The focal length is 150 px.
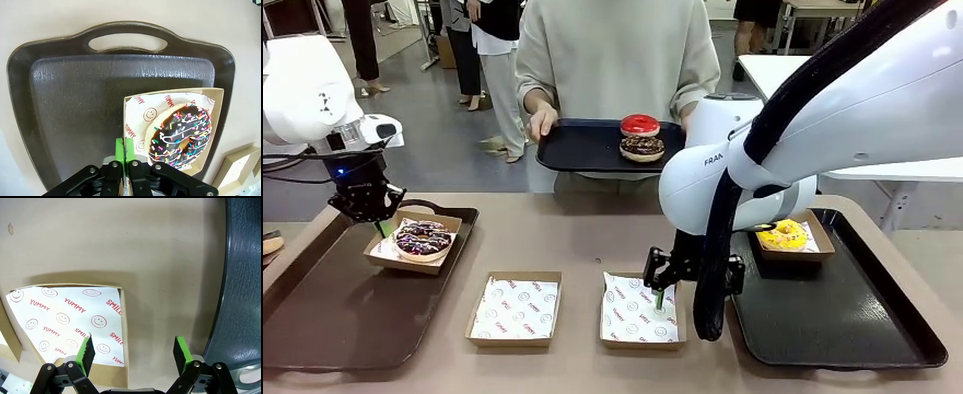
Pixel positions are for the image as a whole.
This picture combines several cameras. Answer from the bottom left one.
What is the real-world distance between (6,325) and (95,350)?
6.36 inches

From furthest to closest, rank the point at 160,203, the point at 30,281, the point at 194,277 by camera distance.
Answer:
the point at 30,281, the point at 194,277, the point at 160,203

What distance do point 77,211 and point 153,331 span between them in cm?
14.7

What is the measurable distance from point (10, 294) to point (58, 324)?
72 millimetres

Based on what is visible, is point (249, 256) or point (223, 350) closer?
point (249, 256)

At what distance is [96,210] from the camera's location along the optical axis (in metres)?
0.112

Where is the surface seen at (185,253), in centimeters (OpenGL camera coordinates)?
(4.8, 4.2, -12.1)

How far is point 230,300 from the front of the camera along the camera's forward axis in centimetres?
13.0

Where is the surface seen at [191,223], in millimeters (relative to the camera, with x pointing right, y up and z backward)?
(53, 66, -109)

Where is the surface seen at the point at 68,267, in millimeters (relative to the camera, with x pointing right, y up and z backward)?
(-63, 33, -138)

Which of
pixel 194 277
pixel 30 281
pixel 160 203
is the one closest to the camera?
pixel 160 203

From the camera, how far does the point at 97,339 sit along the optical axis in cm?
17.8

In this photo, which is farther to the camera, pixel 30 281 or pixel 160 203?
pixel 30 281

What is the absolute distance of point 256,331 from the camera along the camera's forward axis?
0.143m

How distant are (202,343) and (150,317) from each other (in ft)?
0.261

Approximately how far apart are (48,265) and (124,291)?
0.088 metres

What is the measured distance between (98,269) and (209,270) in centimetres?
10.7

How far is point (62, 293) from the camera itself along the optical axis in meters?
0.136

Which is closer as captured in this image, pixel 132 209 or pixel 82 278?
pixel 132 209

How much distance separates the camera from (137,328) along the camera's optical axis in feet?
0.532

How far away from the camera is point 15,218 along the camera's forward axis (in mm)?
115

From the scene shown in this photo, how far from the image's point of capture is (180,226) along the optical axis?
0.111 meters

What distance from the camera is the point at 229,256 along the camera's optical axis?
0.111 metres
